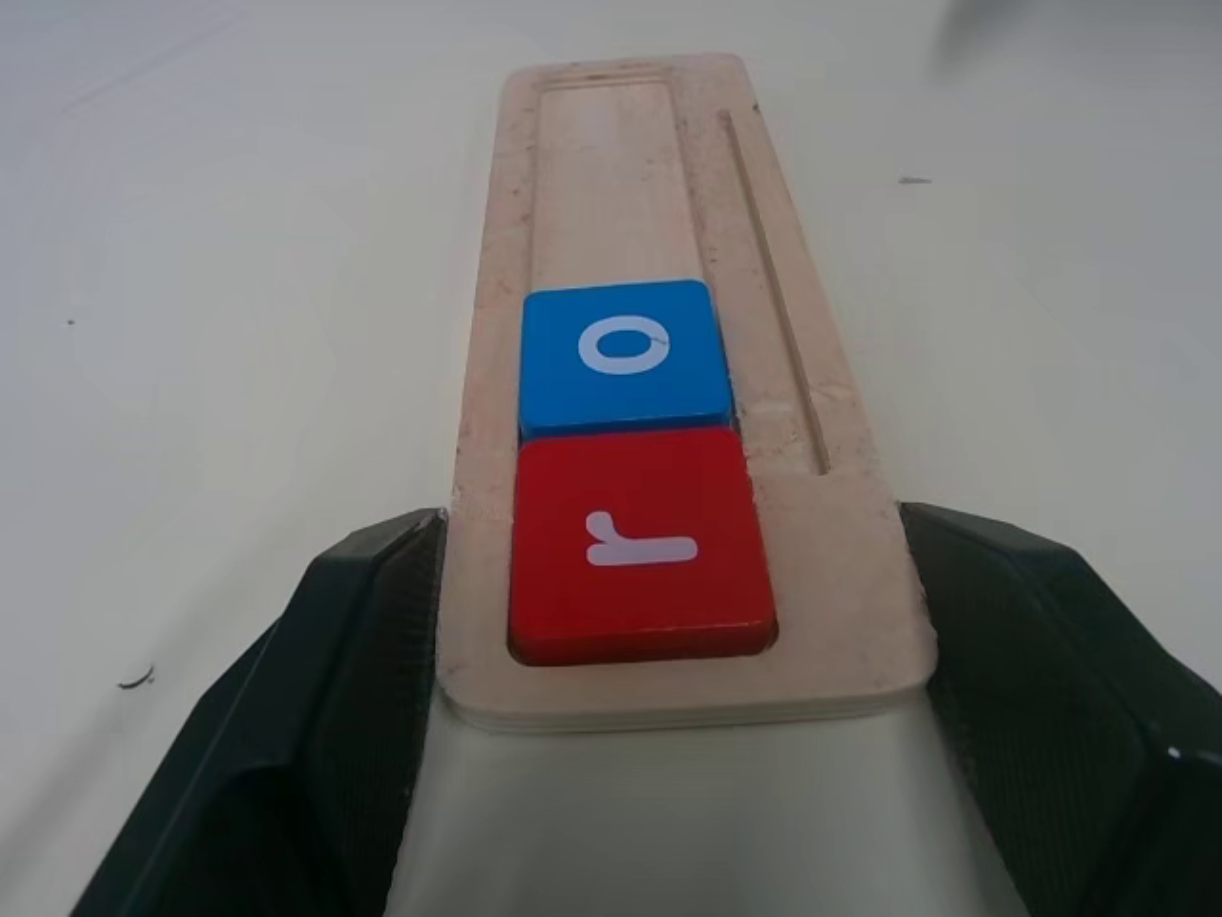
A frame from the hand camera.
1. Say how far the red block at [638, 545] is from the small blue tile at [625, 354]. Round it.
3 centimetres.
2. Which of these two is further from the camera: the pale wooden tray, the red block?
The pale wooden tray.
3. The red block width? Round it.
3 centimetres.
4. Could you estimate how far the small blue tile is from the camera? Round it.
11 centimetres.
